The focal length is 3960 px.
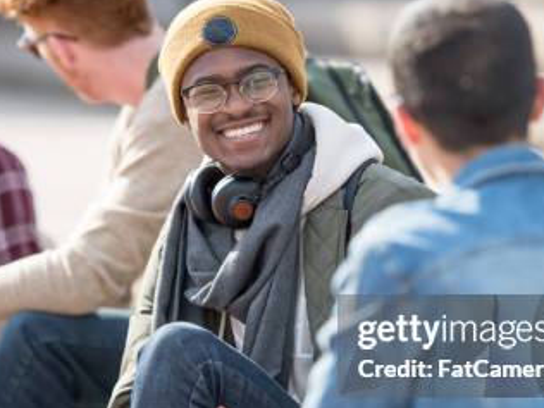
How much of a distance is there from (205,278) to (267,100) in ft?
1.04

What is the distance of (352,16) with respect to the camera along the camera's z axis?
14.0 meters

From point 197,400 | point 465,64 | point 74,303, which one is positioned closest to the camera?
point 465,64

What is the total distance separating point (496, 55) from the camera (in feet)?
16.4

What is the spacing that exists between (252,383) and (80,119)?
336 inches

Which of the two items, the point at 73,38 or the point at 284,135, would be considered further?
the point at 73,38

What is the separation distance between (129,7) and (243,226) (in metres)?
1.38

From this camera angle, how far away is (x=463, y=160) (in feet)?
16.5

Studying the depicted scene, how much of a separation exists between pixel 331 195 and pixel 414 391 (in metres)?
1.62

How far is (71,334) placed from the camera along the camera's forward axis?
7.62 m

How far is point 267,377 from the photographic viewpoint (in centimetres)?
622

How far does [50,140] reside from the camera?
1369 centimetres

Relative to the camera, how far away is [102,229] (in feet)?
25.6

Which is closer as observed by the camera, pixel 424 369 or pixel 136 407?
pixel 424 369

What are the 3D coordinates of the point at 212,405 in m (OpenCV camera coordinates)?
(-0.09, 0.31, 6.10)

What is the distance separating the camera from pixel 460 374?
16.9 ft

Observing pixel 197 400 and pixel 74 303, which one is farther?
pixel 74 303

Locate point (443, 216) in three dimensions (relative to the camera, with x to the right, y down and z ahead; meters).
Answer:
(0.21, 0.01, 4.88)

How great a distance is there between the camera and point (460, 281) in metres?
4.82

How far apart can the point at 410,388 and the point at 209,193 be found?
178cm

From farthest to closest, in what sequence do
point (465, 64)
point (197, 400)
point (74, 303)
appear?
point (74, 303) → point (197, 400) → point (465, 64)

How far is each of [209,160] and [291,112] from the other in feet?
0.58

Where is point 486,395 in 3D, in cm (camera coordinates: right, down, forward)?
(28, 25, 510)
